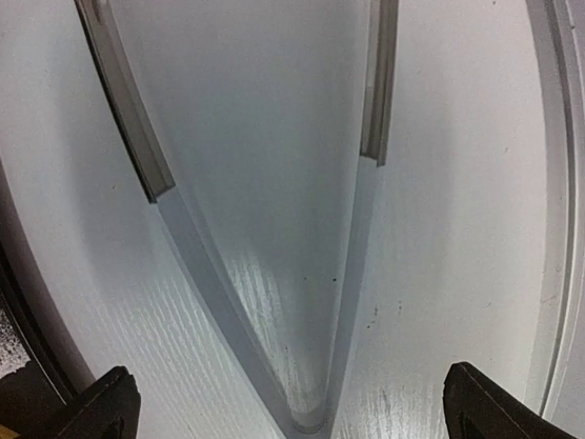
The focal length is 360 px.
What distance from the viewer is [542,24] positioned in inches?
4.68

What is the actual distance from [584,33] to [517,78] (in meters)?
0.069

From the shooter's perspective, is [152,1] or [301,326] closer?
[152,1]

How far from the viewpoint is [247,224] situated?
0.132m

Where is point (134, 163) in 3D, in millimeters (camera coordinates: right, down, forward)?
(-58, -20, 123)

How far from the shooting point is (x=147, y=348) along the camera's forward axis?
0.477 feet

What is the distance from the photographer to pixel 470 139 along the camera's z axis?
12.9 centimetres

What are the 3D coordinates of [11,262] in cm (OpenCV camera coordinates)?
(-12.7, 2.1, 12.9)

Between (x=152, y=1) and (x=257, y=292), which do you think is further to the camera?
(x=257, y=292)

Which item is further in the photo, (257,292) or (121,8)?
(257,292)

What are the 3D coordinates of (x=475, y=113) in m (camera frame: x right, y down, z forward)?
(0.072, -0.042, 0.126)

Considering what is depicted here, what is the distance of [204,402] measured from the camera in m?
0.156

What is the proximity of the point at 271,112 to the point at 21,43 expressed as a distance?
0.107 metres

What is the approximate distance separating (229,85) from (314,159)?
0.039 meters

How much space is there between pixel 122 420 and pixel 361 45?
0.141 metres

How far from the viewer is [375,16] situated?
0.373ft

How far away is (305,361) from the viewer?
0.500 feet

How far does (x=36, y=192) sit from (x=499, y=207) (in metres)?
0.194

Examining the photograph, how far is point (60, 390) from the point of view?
0.412 ft

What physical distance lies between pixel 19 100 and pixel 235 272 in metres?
0.113

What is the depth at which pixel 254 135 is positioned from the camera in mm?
123
